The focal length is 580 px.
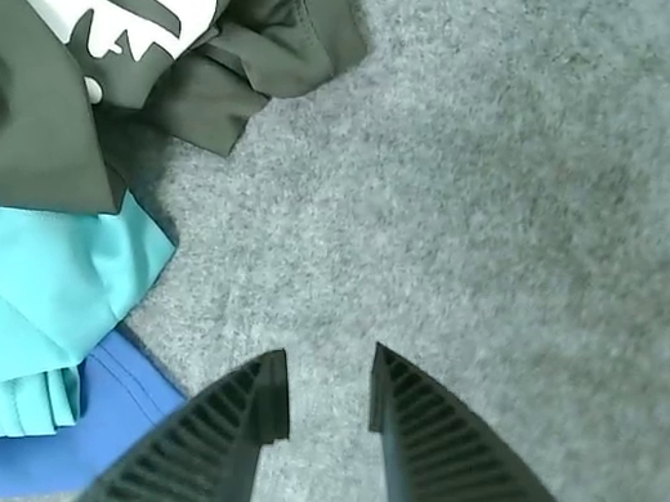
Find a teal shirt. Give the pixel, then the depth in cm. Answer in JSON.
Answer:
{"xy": [34, 300], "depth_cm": 21.1}

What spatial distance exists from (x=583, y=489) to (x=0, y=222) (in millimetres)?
251

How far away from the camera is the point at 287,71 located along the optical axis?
21.4cm

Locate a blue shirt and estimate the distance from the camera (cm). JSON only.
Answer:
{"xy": [1, 461], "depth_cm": 23.1}

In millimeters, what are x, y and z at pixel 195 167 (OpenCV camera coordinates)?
(-57, -34, 238)

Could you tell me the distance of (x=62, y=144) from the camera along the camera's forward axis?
187 mm

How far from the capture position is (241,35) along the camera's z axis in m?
0.21

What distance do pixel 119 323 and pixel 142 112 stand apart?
87 mm

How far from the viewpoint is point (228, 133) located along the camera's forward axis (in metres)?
0.23

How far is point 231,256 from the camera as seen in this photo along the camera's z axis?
0.24 metres

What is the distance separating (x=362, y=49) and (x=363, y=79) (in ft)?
0.04

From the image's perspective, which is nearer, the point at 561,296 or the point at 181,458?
the point at 181,458

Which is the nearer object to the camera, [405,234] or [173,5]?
[173,5]

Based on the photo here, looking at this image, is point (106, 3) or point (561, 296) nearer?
point (106, 3)

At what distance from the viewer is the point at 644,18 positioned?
0.773ft

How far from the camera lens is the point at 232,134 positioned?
0.23 m

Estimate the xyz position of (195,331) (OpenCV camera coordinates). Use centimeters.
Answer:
(-5.9, 3.4, 24.2)

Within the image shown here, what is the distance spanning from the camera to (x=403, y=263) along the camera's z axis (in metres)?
0.24

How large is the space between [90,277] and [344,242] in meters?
0.10
